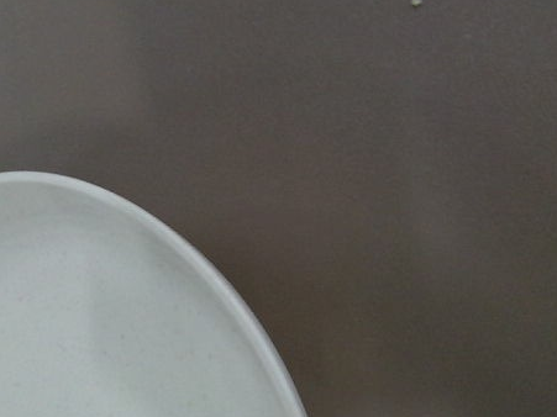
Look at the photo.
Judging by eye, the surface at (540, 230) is 6.7 in from the camera.
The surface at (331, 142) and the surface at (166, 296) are 2.9 in apart.
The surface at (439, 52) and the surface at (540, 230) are 2.4 in apart.
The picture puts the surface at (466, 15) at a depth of 6.8 in.
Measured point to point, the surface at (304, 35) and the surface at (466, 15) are 1.9 in apart.
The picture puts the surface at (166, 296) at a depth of 7.3 in.
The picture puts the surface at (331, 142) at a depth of 7.3 in.
